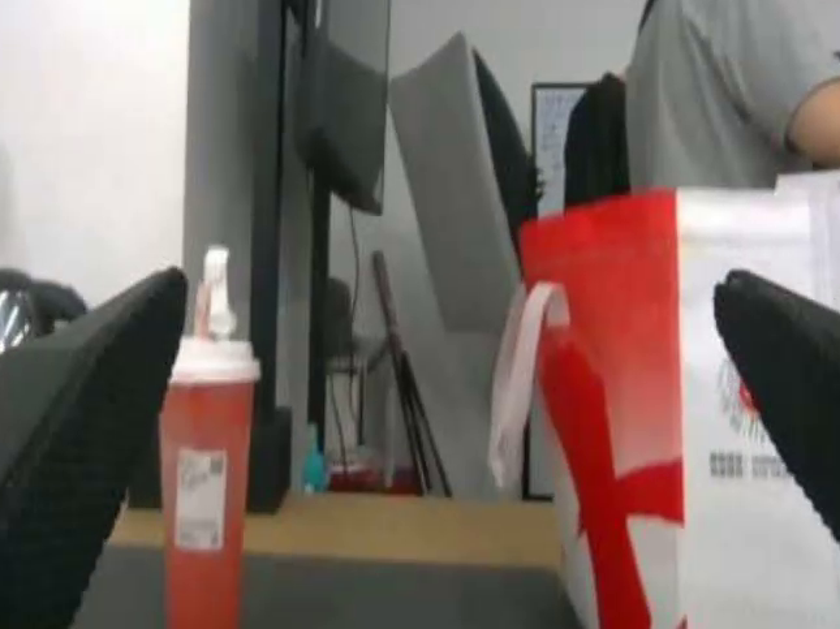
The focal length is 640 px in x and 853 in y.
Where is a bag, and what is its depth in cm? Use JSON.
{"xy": [710, 584], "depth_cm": 37.3}
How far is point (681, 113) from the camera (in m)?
1.156
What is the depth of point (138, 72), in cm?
95.9
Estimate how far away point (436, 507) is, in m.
0.902
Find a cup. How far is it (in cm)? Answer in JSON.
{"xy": [207, 410], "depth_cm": 49.6}
